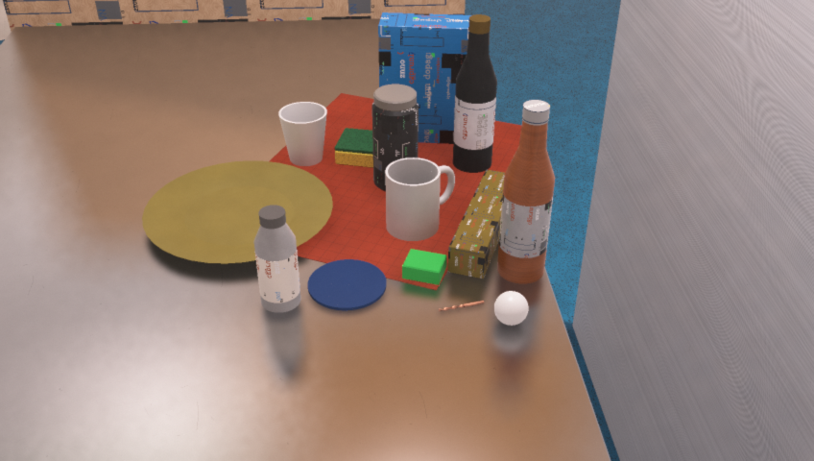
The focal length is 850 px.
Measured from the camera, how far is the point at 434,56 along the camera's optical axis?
127.9 centimetres

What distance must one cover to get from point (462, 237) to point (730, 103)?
0.557 m

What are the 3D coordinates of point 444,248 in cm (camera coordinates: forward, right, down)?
(112.6, 5.0, 2.4)

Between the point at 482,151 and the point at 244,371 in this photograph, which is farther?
the point at 482,151

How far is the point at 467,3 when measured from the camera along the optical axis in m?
4.539

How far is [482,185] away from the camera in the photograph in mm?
1178

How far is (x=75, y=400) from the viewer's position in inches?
35.33

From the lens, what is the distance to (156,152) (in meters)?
1.338

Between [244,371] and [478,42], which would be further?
[478,42]

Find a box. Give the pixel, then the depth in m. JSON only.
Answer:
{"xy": [425, 65], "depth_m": 1.289}

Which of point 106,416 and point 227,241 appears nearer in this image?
point 106,416

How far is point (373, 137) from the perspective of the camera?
1.203 meters

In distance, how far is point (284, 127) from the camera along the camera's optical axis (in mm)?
1267

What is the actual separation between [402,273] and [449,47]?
391mm

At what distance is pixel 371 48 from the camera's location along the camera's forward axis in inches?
66.39

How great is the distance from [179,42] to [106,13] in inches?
7.77

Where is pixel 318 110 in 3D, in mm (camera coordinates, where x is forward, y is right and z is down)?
(1303, -136, -183)

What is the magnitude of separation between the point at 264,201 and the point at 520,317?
43.1 cm
